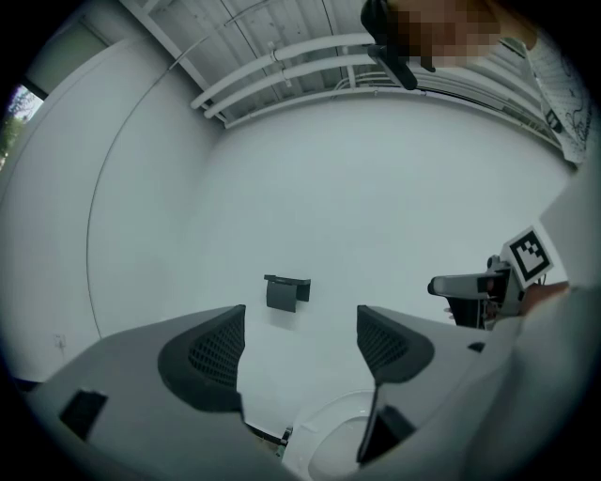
Operator: Figure out the depth difference between the spot at pixel (218, 230) and the closer spot at pixel (404, 242)
(in millimetres)
Robot: 335 mm
Operator: For this image, determine the depth of the spot at pixel (278, 303). (in millimetres)
Robot: 520 mm
Operator: i need the depth for the black holder at (286, 293)
(in millimetres)
Robot: 515 mm
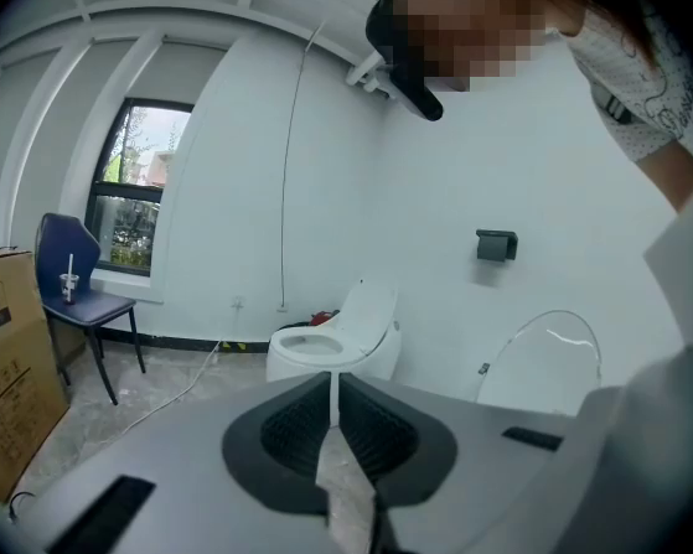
Operator: For this image, determine the depth of the spot at pixel (197, 337). (in millimetres)
Robot: 1052 mm
Operator: i need the depth for the spot at pixel (205, 298)
(in millimetres)
Robot: 1056 mm
